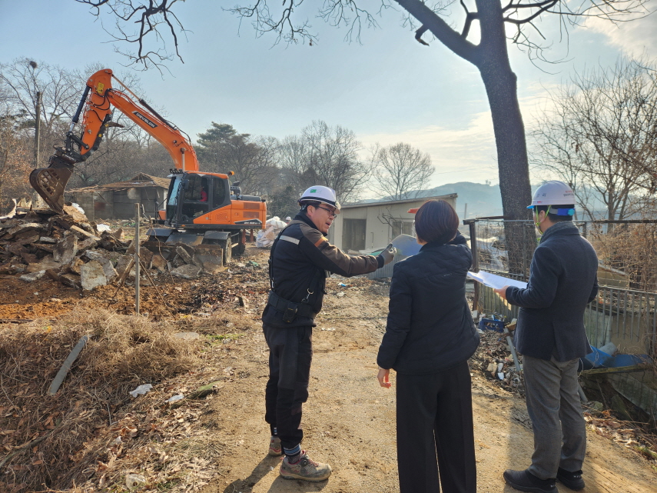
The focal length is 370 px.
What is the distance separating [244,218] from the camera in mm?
12797

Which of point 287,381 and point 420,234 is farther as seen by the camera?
point 287,381

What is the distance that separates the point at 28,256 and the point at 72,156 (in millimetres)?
2649

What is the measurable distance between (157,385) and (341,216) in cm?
1409

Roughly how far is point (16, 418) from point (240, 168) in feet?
121

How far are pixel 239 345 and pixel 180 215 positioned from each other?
6.96 meters

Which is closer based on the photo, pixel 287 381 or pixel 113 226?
pixel 287 381

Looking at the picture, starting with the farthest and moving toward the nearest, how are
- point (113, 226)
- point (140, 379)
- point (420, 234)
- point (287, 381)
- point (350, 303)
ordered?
point (113, 226) → point (350, 303) → point (140, 379) → point (287, 381) → point (420, 234)

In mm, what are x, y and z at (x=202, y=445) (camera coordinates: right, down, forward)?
(-1010, 1595, 2939)

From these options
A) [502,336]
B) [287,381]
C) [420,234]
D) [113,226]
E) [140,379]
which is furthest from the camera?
[113,226]

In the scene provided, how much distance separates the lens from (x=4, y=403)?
13.7 ft

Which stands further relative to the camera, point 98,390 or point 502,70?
point 502,70

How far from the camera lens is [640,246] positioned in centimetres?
449

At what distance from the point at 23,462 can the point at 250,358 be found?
242cm

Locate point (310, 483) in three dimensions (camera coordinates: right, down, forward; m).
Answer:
(-0.12, 1.62, 2.52)

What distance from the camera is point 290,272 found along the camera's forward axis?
8.34 ft

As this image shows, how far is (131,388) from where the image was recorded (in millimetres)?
4223

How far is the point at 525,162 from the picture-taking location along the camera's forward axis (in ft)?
21.5

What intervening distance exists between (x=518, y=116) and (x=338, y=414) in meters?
5.97

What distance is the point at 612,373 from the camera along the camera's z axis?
14.3ft

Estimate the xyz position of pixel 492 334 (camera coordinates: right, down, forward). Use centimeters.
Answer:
(266, 142, 594)

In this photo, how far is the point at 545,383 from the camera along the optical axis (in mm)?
2346

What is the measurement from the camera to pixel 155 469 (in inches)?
107
